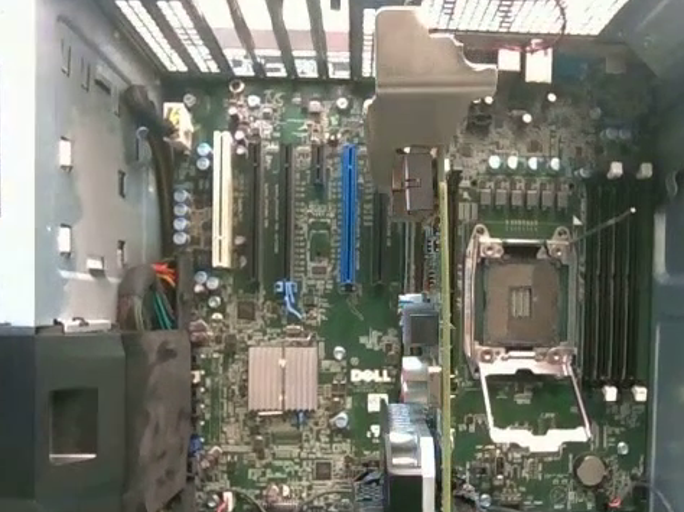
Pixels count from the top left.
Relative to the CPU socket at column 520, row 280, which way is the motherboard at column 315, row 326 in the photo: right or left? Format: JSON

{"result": "left"}

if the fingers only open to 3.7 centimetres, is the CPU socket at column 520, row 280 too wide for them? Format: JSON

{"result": true}

